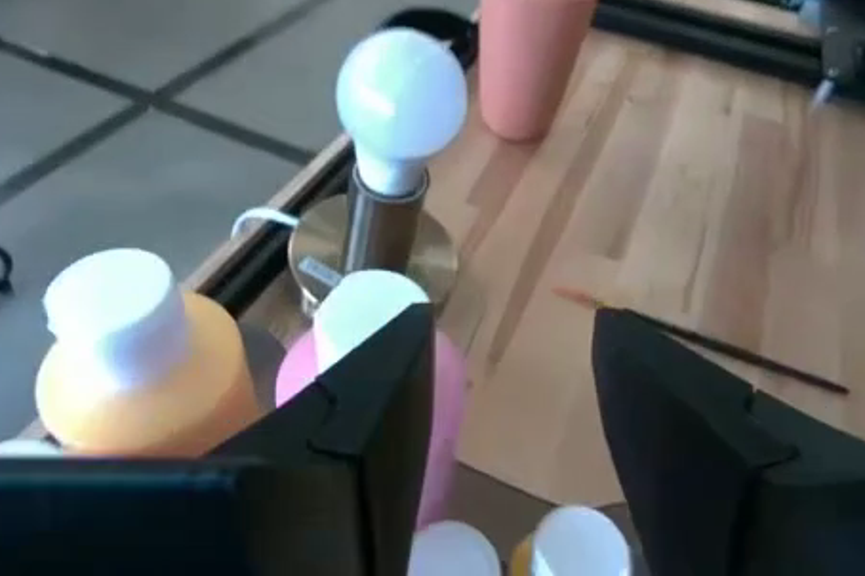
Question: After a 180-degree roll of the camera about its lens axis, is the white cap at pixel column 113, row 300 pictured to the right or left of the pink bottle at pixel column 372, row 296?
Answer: right

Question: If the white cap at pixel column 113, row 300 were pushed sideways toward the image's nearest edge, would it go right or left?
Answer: left

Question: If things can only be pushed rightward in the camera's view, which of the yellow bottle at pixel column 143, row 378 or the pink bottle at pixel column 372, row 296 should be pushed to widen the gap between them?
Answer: the pink bottle

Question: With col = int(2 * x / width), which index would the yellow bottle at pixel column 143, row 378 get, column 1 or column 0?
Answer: column 0

